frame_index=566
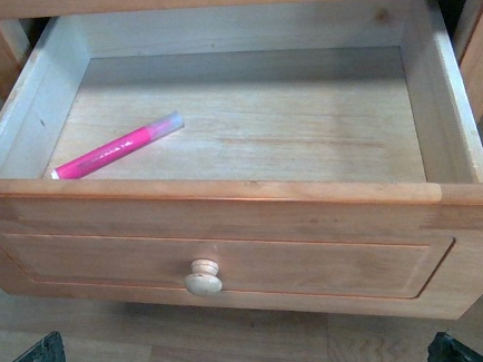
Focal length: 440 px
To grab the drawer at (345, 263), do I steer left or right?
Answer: right
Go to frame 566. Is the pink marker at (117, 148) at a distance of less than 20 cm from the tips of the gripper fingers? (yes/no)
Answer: no
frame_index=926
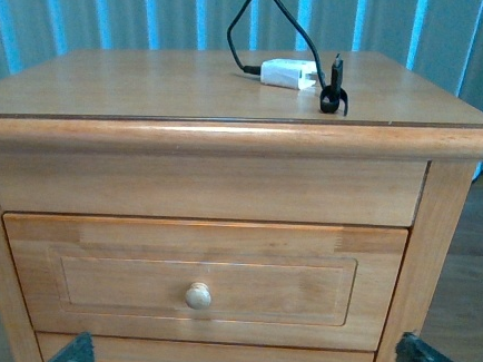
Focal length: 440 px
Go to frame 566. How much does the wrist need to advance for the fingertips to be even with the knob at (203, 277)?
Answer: around 15.7 cm
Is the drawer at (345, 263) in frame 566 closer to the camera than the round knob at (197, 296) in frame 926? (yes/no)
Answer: yes
